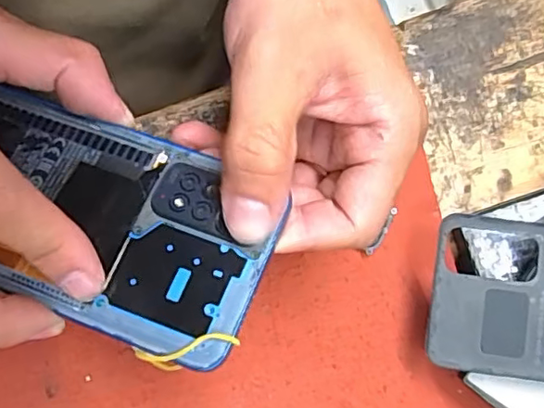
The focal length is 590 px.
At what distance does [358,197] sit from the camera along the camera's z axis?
8.21 inches

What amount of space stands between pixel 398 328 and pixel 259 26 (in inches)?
6.71

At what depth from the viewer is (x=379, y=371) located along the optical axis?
28.8 centimetres

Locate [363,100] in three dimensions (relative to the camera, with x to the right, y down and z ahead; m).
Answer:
(0.032, -0.036, 0.205)

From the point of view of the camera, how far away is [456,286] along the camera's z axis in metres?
0.269

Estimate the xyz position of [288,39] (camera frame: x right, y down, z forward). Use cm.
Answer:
(0.6, -5.3, 19.0)

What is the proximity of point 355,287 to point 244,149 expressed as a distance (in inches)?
5.29

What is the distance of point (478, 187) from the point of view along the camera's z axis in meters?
0.312

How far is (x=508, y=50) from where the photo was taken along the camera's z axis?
12.81 inches

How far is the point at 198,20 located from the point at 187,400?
22.7 cm

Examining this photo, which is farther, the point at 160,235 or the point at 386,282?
the point at 386,282

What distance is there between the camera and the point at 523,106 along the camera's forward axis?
1.054ft

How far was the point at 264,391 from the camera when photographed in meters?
0.285

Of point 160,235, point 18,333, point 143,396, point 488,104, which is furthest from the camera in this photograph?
point 488,104

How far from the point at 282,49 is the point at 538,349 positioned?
0.179m

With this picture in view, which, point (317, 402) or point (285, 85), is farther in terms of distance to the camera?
point (317, 402)

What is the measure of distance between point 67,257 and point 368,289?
0.517 ft

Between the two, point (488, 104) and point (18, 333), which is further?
point (488, 104)

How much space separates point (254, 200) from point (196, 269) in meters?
0.033

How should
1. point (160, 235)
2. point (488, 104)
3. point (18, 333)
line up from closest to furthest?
1. point (18, 333)
2. point (160, 235)
3. point (488, 104)

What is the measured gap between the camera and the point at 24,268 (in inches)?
8.17

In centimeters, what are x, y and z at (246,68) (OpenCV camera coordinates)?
(-0.8, -4.3, 19.0)

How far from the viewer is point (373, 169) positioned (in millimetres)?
207
